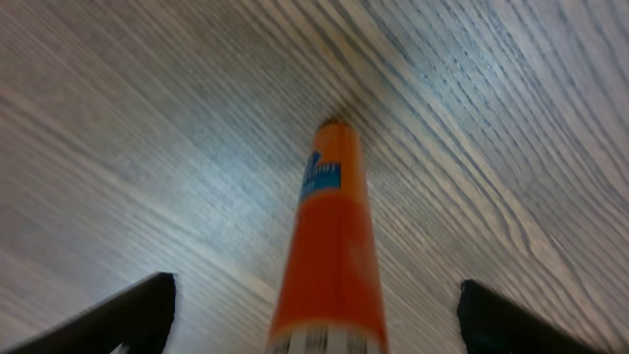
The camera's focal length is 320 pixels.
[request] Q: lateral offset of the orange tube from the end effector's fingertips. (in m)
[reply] right by 0.004
